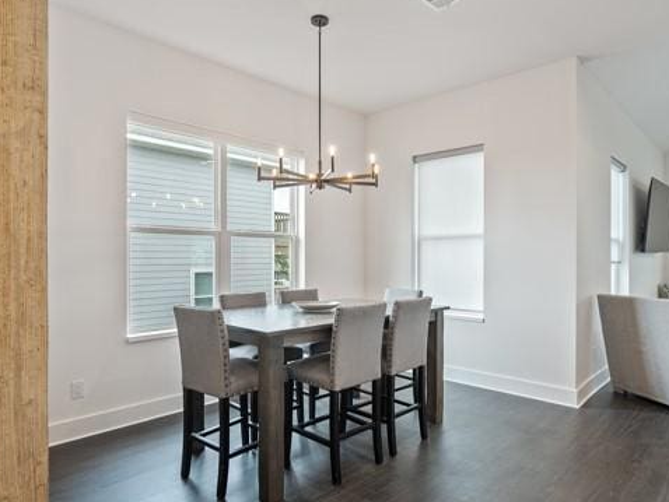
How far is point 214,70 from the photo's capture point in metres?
4.07

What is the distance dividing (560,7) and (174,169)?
124 inches

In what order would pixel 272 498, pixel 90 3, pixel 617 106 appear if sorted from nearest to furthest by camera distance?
pixel 272 498, pixel 90 3, pixel 617 106

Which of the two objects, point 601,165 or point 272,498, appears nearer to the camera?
point 272,498

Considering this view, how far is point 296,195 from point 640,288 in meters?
4.68

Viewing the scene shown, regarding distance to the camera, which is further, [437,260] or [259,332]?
[437,260]

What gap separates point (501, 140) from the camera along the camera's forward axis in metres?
4.26

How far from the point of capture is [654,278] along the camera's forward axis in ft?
21.1

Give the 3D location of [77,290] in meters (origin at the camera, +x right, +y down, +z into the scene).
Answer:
(-1.79, 0.28, 3.28)

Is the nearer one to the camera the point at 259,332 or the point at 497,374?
the point at 259,332

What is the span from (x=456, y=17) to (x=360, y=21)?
70 cm

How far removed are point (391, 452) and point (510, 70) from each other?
3423 mm

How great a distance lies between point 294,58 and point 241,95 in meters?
0.64

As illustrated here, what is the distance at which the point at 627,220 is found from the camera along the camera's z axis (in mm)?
5363

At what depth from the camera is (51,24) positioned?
10.4 feet

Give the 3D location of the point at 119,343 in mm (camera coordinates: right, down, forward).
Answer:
(-1605, 695, 3480)

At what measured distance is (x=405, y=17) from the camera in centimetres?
328

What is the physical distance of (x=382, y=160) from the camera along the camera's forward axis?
5.32 m

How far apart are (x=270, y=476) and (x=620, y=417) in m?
2.83

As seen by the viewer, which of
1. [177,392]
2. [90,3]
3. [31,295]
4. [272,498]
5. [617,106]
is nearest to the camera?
[31,295]

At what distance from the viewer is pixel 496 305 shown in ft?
14.0

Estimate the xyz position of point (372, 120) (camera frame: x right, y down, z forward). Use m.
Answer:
(0.47, -1.56, 5.45)

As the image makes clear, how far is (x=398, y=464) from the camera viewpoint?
107 inches
